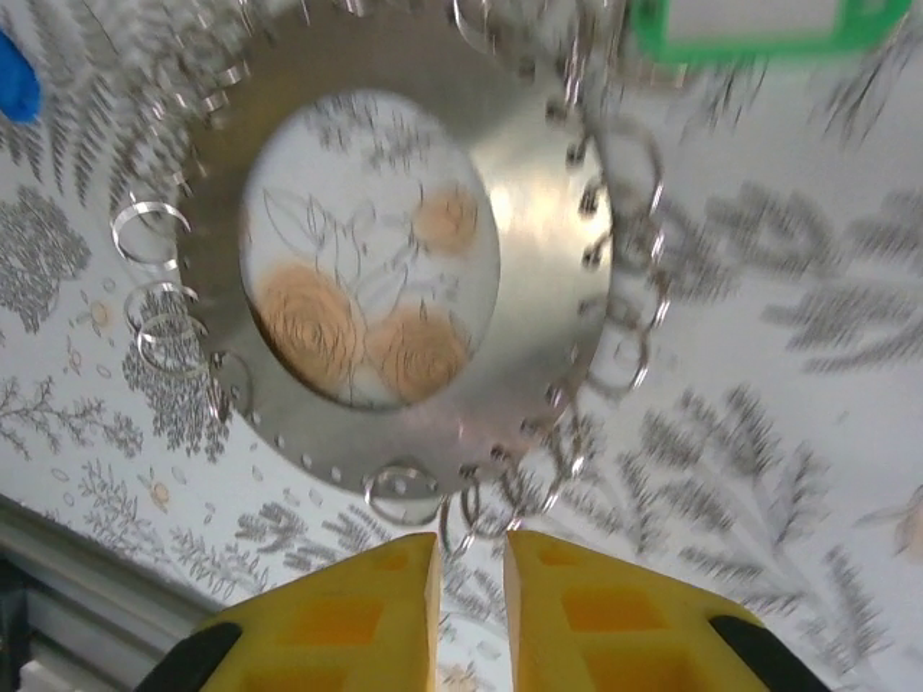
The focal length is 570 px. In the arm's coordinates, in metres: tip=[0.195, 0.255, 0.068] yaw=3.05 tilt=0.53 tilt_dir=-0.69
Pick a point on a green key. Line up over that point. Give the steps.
Green key: at (743, 26)
Where the gripper would land: (566, 454)
Offset right in the picture: about 0.036 m
Offset up in the picture: about 0.095 m
Picture right, in the arm's axes = (cos(yaw), sin(yaw)) = (cos(3.05), sin(3.05)) = (-0.996, 0.091)
Picture up, in the arm's axes = (-sin(yaw), cos(yaw)) = (-0.091, -0.996)
Move = offset right * picture right + offset up * picture up = 0.036 * (-0.996, 0.091) + 0.095 * (-0.091, -0.996) = (-0.045, -0.091) m
Goal = tip + move = (0.195, 0.255) + (-0.045, -0.091) = (0.150, 0.164) m
Distance to move = sqrt((-0.045)^2 + (-0.091)^2) = 0.102 m
Lined up already (within 0.02 m)? 0.102 >= 0.02, so no
